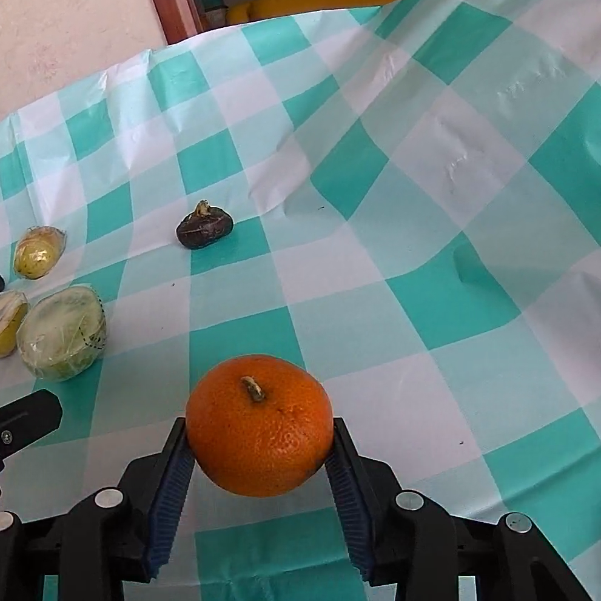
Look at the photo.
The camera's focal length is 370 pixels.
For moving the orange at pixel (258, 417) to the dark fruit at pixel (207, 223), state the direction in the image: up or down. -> Up.
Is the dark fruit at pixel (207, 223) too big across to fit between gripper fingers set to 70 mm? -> No.
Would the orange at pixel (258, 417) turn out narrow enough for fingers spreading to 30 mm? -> No.
